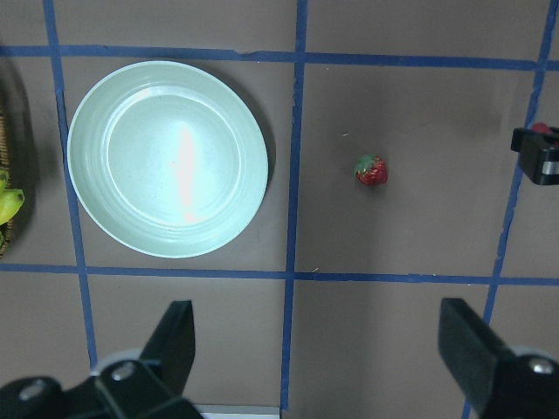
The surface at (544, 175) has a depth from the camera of 30.0cm.
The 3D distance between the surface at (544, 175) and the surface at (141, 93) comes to 35.7cm.
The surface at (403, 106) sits 41.4cm from the camera.
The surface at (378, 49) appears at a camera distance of 39.8cm.
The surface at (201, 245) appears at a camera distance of 44.0cm.
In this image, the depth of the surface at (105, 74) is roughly 40.3cm.
